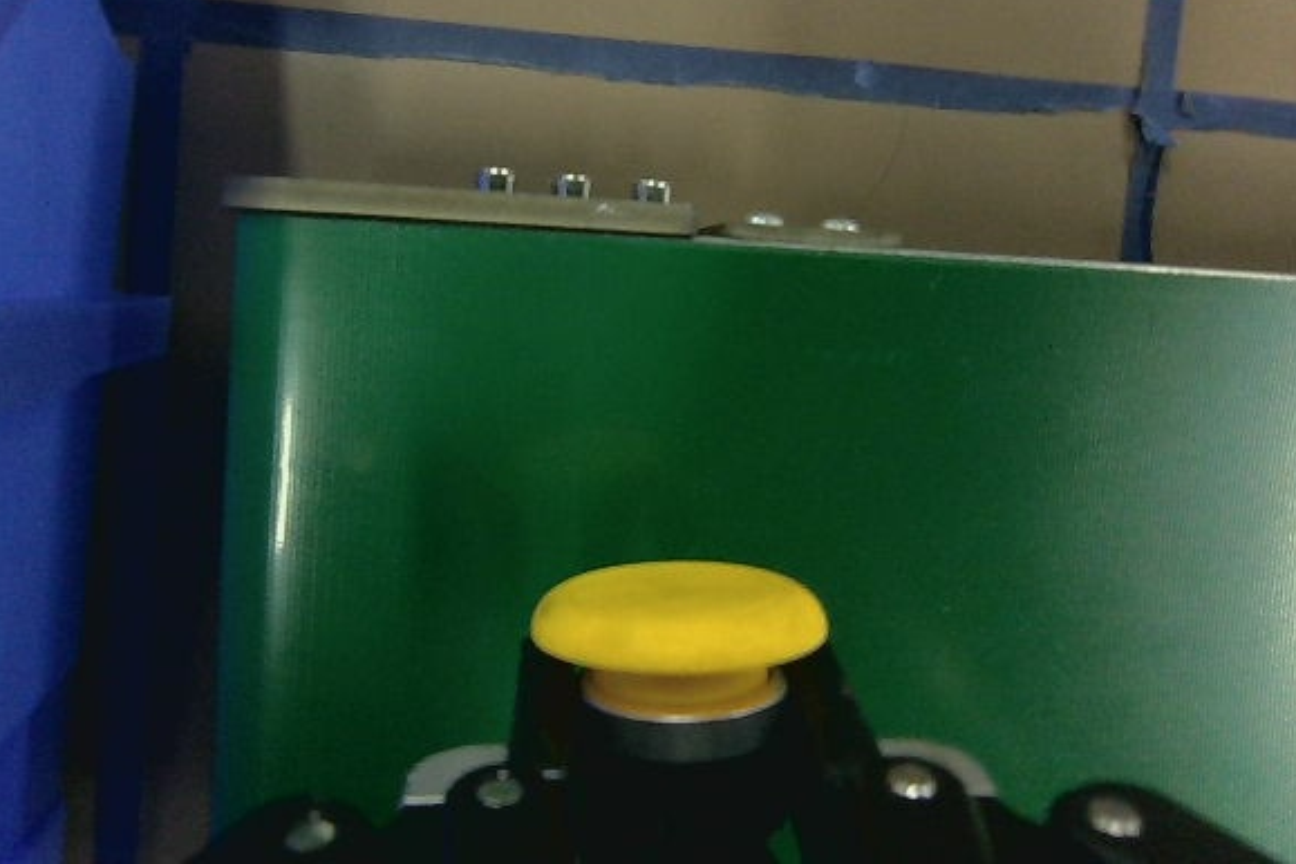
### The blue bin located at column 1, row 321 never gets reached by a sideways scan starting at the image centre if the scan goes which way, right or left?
right

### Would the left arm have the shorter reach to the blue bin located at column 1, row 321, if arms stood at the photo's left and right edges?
yes

